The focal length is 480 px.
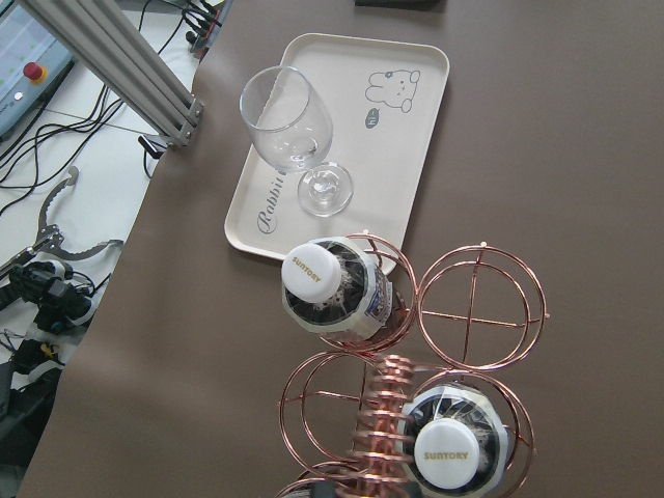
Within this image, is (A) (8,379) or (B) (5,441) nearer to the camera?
(B) (5,441)

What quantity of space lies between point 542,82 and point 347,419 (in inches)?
17.66

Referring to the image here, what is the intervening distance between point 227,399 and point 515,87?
0.498 m

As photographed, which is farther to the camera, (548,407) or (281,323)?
(281,323)

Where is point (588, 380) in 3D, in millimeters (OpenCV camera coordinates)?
(254, 127, 477)

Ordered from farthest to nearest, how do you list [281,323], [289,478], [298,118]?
[281,323]
[289,478]
[298,118]

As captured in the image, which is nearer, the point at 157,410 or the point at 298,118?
the point at 298,118

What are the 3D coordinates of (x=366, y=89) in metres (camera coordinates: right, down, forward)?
(0.044, -0.207, 0.617)

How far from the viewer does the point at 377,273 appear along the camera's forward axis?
31.8 centimetres

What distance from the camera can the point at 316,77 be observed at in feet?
2.092

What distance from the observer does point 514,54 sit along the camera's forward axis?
1.928 feet

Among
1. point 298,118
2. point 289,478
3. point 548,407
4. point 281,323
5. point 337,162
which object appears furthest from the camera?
point 337,162

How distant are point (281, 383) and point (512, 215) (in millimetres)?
318

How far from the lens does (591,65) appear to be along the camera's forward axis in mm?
562

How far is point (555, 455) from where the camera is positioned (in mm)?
466

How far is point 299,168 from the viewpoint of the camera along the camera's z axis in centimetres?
45.5

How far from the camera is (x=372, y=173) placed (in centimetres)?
58.4

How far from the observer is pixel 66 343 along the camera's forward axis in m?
0.726

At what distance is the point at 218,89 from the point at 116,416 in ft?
1.442

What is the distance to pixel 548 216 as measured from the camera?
20.77 inches

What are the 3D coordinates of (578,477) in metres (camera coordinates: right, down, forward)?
(0.234, 0.215, 0.457)

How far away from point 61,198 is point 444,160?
0.626m

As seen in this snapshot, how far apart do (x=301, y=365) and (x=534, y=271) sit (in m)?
0.274
